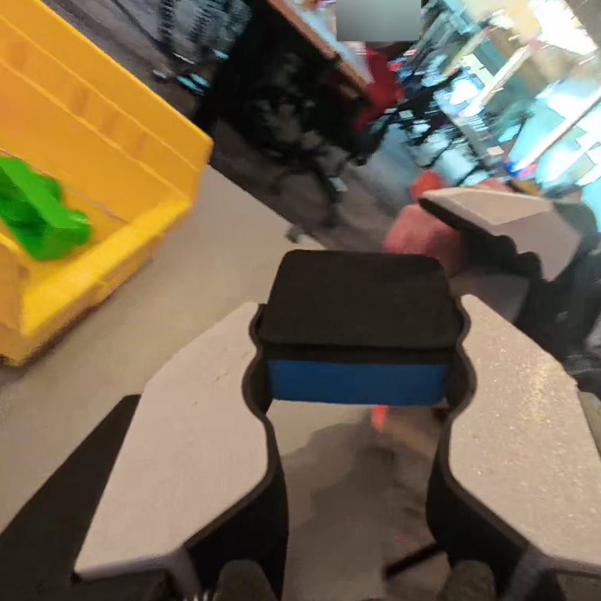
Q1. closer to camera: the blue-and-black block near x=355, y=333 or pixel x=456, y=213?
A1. the blue-and-black block near x=355, y=333

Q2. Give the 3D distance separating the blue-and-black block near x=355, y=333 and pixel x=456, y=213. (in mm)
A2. 61 mm

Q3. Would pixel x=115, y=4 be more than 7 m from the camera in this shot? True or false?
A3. false

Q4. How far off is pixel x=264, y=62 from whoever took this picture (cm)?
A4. 254.3 cm

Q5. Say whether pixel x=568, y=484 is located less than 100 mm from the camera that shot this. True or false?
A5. true

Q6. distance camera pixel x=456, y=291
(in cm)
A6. 20.6 cm

